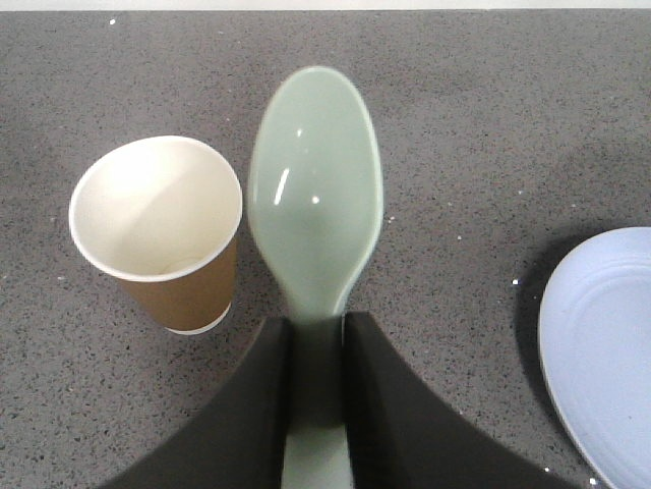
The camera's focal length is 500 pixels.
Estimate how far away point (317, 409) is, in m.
0.113
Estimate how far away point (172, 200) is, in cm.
31.0
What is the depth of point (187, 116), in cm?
46.0
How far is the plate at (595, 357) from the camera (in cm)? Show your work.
Actual size ≈ 16.5 cm
Endpoints: (595, 236), (595, 469)
Size in the image = 469 - 236 = 233 px
Distance from the camera = focal length · actual size / size in the image = 500 · 16.5 / 233 = 35.4 cm
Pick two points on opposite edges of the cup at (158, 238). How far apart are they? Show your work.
Actual size ≈ 8.5 cm
Endpoints: (120, 283), (227, 162)
Size in the image = √((227 - 120)² + (283 - 162)²) = 162 px
